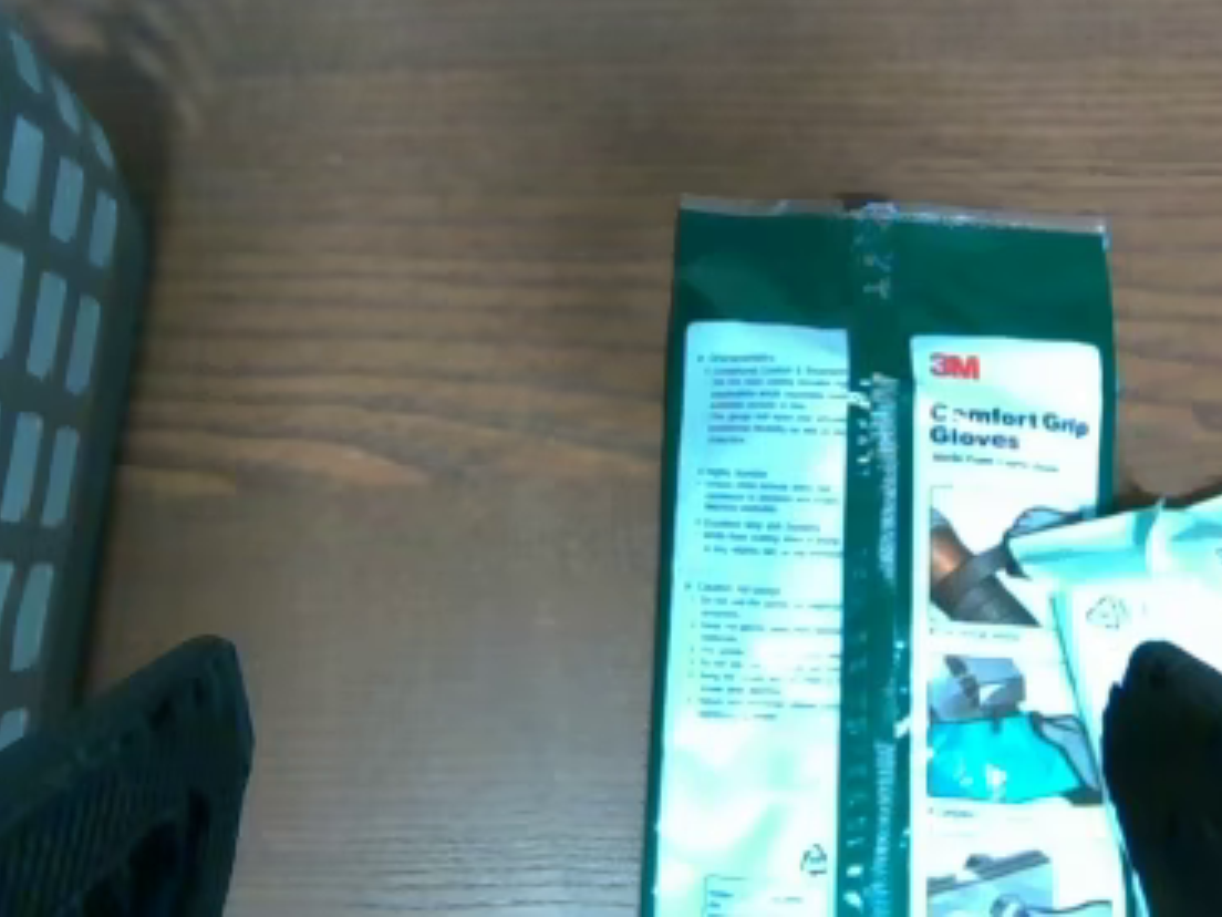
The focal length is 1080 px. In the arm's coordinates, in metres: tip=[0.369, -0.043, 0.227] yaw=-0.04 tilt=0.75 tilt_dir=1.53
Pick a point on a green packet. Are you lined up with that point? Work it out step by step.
Green packet: pixel (894, 370)
Going straight down, the gripper lands at: (664, 660)
Offset right in the image ≈ 0.070 m
Offset up in the image ≈ 0.086 m
Image right, in the arm's axes = (cos(yaw), sin(yaw)) = (cos(-0.04), sin(-0.04)) = (0.999, -0.040)
Image up, in the arm's axes = (-sin(yaw), cos(yaw)) = (0.040, 0.999)
Move = offset right × image right + offset up × image up = 0.070 × (0.999, -0.040) + 0.086 × (0.040, 0.999) = (0.073, 0.083) m
New position = tip + move = (0.369, -0.043) + (0.073, 0.083) = (0.442, 0.040) m
Distance to move = √(0.073² + 0.083²) = 0.111 m
Lined up (within 0.02 m)? 0.111 ≥ 0.02, so no
